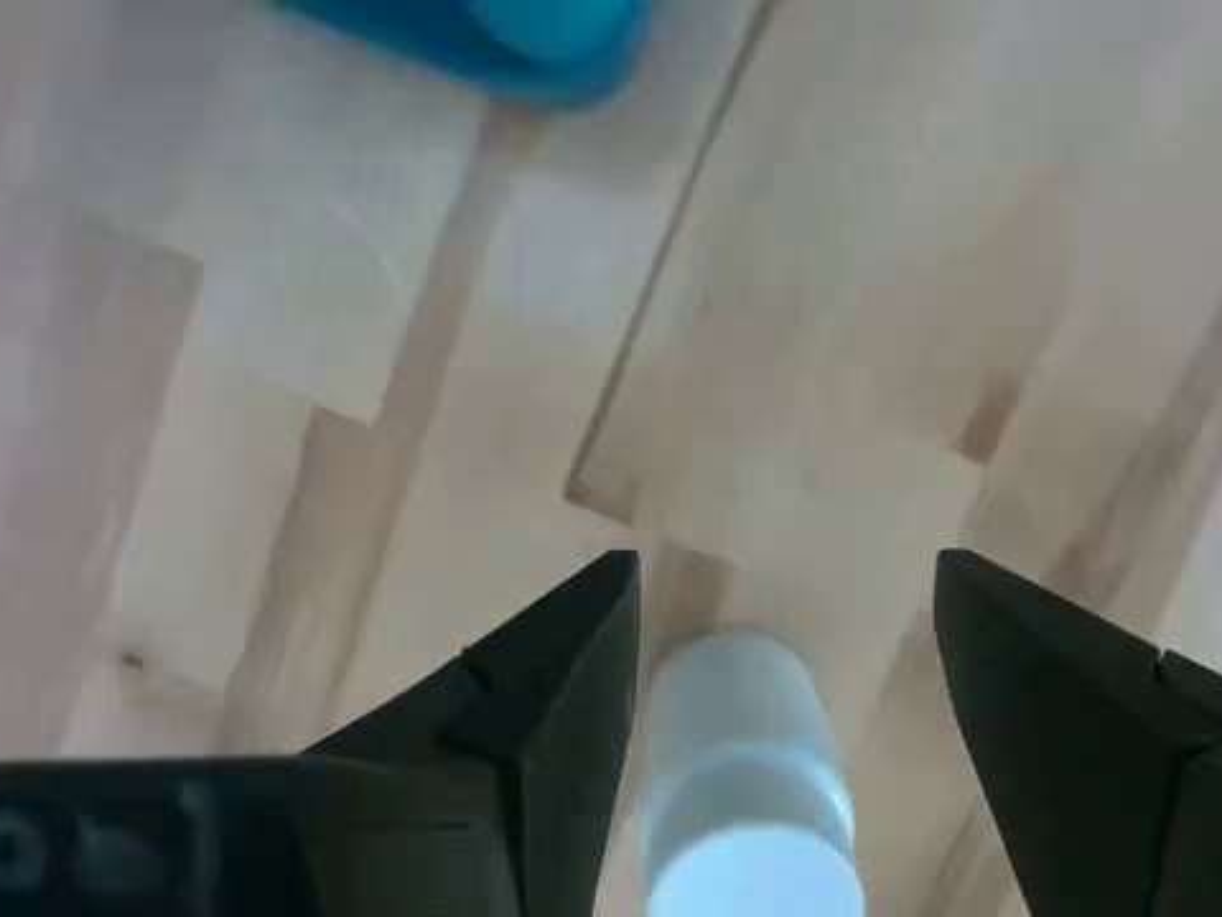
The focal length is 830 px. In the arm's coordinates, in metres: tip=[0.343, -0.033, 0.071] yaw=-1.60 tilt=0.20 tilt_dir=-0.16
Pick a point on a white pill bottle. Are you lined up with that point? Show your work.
White pill bottle: pixel (739, 765)
Where the gripper would land: (767, 477)
Gap right in the image: about -0.009 m
Gap up in the image: about -0.041 m
Image right, in the arm's axes = (cos(yaw), sin(yaw)) = (cos(-1.60), sin(-1.60)) = (-0.029, -1.000)
Image up, in the arm's axes = (-sin(yaw), cos(yaw)) = (1.000, -0.029)
Move = gap right * image right + gap up * image up = -0.009 * (-0.029, -1.000) + (-0.041) * (1.000, -0.029) = (-0.041, 0.010) m
New position = tip + move = (0.343, -0.033) + (-0.041, 0.010) = (0.302, -0.023) m
Length of the move = sqrt((-0.041)^2 + 0.010^2) = 0.042 m
Lined up (within 0.02 m)? 0.042 >= 0.02, so no
